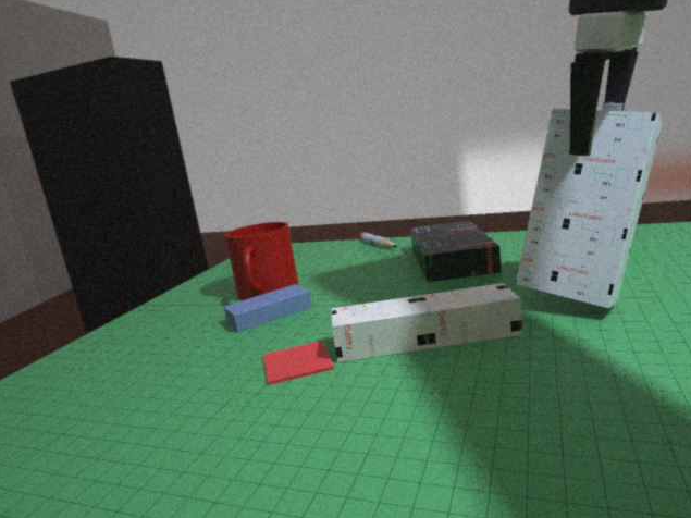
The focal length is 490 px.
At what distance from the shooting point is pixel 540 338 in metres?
0.452

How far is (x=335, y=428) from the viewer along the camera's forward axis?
36.4cm

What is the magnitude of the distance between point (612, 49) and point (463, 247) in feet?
0.992

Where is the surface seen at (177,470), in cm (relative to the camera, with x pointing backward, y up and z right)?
(-34.2, -14.7, -11.7)

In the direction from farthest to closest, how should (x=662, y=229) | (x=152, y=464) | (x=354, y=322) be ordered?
(x=662, y=229), (x=354, y=322), (x=152, y=464)

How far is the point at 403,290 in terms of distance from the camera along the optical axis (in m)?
0.631

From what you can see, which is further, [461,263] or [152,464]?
[461,263]

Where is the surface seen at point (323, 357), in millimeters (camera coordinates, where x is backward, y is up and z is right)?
(-471, -94, -21)

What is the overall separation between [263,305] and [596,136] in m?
0.393

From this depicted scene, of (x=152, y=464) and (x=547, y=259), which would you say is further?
(x=547, y=259)

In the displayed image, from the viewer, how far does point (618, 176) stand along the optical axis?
44.9 cm

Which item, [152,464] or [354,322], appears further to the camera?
[354,322]

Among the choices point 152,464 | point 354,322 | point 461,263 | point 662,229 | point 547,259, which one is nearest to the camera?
point 152,464

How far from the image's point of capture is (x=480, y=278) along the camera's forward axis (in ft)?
2.077

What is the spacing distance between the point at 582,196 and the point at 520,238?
12.56 inches

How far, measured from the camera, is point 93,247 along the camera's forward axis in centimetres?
265.9

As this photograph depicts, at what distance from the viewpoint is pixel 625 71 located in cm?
46.4

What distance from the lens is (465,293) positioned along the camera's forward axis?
48.4cm

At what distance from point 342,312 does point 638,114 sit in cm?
32.2

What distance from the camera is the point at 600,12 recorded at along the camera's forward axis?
39.4 cm

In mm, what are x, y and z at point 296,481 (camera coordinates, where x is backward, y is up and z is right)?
(-315, -142, -31)

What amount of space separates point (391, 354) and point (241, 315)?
19.8 cm

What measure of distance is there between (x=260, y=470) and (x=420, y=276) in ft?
1.296
